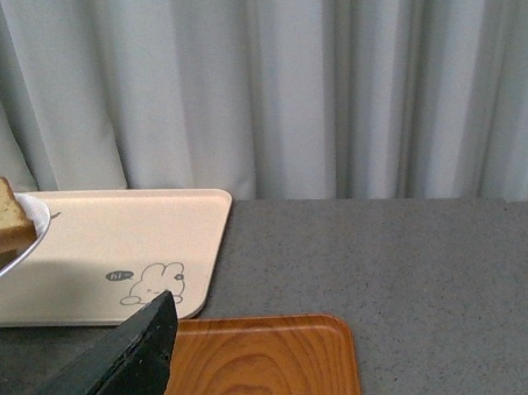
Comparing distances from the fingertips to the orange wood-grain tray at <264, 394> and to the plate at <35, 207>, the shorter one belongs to the orange wood-grain tray.
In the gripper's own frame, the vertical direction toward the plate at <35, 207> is down.
